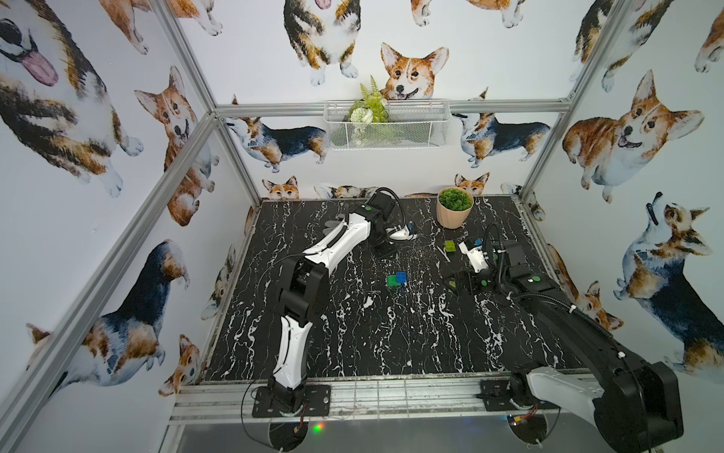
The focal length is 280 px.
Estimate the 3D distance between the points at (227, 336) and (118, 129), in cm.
61.9
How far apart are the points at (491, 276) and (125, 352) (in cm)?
84.0
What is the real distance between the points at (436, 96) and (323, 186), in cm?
60.2
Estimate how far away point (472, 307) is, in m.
0.929
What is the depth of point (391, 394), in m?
0.769
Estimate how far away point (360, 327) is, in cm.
88.6
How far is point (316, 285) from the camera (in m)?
0.524
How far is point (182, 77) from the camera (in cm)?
81.5
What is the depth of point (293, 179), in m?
1.216
